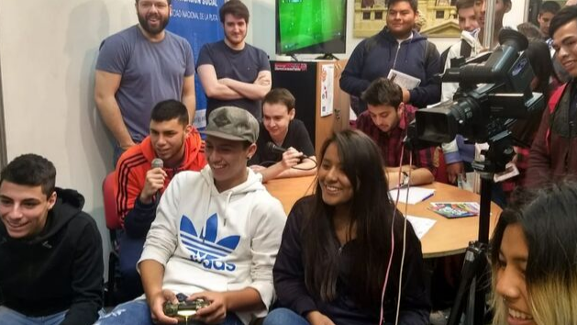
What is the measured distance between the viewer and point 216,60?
3.53 meters

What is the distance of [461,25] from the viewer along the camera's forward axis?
372cm

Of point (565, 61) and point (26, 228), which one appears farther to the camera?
point (565, 61)

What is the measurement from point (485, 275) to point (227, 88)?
2187mm

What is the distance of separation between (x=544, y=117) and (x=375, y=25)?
12.8 feet

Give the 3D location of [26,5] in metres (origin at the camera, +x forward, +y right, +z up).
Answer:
(2.58, -1.24, 0.74)

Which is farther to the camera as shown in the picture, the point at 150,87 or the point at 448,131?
the point at 150,87

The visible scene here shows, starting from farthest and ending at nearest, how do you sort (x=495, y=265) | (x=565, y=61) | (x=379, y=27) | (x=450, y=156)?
(x=379, y=27), (x=450, y=156), (x=565, y=61), (x=495, y=265)

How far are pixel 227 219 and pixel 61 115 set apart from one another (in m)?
1.46

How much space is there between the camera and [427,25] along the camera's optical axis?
225 inches

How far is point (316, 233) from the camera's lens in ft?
5.39

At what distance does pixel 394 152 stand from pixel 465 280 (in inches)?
48.2

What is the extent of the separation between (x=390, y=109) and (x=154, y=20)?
4.36 ft

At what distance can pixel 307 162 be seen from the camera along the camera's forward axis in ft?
9.59

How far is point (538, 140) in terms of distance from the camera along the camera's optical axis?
2.23 m

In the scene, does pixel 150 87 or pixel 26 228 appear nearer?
pixel 26 228

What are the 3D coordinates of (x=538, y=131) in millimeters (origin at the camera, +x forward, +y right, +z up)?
(2251, 1028, 126)

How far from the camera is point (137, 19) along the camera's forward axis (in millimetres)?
3310

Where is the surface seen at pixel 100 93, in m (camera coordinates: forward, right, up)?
(2.86, -0.99, 0.36)

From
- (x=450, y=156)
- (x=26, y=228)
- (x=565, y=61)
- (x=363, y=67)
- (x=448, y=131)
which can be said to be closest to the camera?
(x=448, y=131)

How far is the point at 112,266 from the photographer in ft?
7.62

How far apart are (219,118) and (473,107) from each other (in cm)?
86

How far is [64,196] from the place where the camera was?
1903 millimetres
